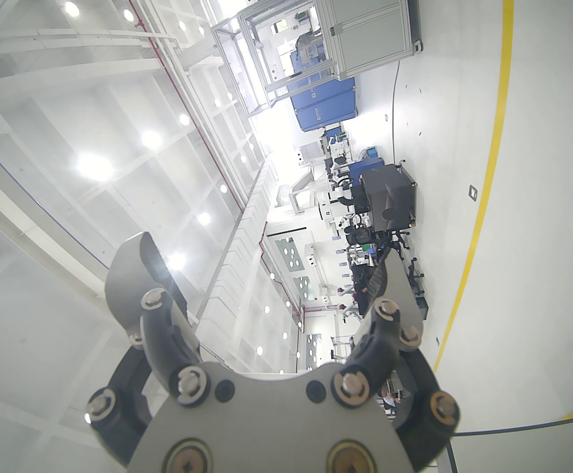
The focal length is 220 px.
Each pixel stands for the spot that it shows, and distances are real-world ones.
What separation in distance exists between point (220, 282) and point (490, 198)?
459.1cm

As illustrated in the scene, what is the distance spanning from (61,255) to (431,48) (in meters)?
3.847

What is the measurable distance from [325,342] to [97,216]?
7222 millimetres

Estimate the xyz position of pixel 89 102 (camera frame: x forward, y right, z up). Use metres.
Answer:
(3.257, -3.053, 2.229)

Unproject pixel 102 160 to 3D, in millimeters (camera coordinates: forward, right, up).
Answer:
(3244, -2731, 1244)

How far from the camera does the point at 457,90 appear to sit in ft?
4.419

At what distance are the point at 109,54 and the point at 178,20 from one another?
291.7cm

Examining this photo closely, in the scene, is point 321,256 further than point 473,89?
Yes

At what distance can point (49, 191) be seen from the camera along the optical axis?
7.889 ft

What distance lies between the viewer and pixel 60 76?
245.3 cm

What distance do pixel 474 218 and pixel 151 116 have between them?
18.155 ft

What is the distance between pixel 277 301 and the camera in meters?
7.009

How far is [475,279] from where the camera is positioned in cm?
163.7

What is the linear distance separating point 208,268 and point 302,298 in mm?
4235

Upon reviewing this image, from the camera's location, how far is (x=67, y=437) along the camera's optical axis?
1838 mm

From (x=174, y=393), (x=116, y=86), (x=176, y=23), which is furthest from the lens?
(x=176, y=23)

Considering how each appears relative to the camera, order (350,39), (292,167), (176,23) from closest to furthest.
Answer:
(350,39) → (176,23) → (292,167)

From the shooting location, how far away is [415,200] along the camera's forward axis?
277.5cm

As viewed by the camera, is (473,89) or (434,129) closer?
(473,89)

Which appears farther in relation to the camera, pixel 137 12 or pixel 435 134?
pixel 137 12

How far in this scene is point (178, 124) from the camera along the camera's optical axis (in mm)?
4969

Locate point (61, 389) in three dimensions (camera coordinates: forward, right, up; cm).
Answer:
(208.5, -233.6, -163.7)

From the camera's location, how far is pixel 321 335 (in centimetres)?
747.8
